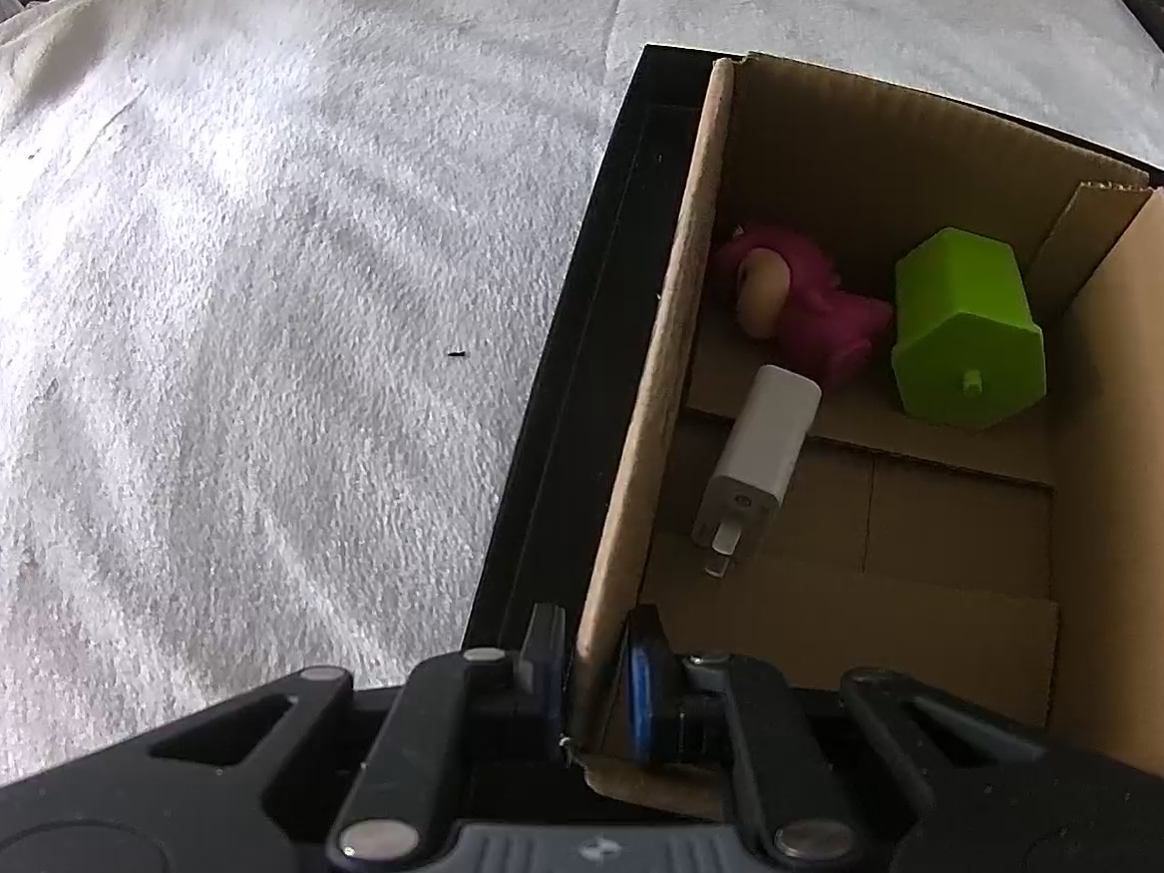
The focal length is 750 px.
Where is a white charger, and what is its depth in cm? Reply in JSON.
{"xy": [748, 483], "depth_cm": 18.9}
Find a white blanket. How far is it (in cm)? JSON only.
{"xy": [150, 438], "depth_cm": 24.2}
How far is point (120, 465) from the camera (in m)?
0.239
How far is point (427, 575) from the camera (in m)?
0.216
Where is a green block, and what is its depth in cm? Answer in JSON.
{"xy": [970, 343], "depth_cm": 20.0}
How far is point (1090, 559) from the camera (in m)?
0.181
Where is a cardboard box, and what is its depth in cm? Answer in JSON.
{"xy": [1047, 564], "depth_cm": 20.4}
